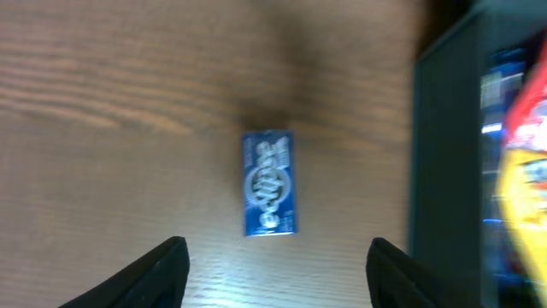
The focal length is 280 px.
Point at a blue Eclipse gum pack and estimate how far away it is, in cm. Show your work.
Location: (268, 148)
Endpoints: (266, 131), (271, 234)
Apparent size = √((271 - 266)² + (234 - 131)²) = 103 px
Physical size ≈ 7.6 cm
Distance from the camera = focal length · physical size / apparent size = 280 · 7.6 / 103 = 20.7 cm
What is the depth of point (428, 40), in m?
0.251
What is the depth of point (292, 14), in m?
0.250
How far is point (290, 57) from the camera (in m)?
0.244
